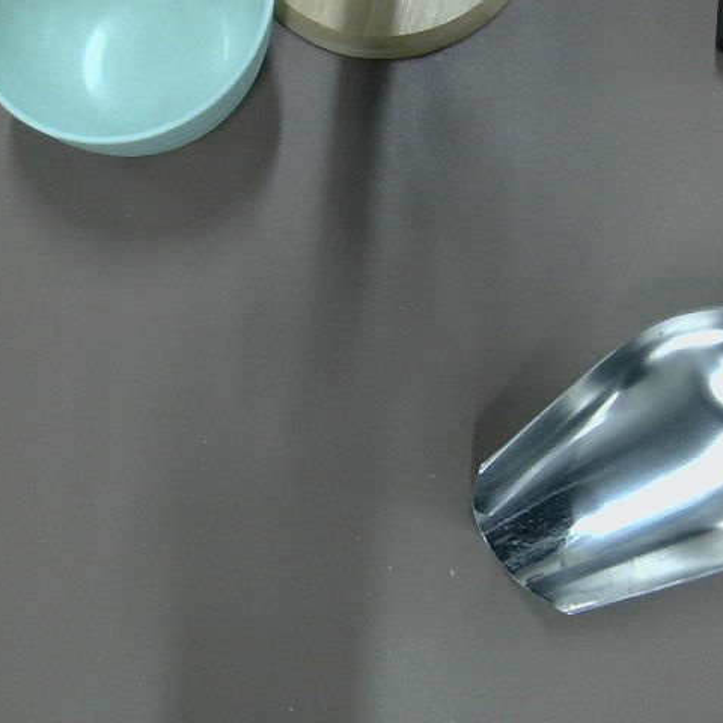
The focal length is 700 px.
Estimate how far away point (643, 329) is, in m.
0.314
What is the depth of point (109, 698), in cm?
31.6
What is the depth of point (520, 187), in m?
0.325
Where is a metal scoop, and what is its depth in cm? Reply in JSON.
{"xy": [660, 475], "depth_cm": 28.7}
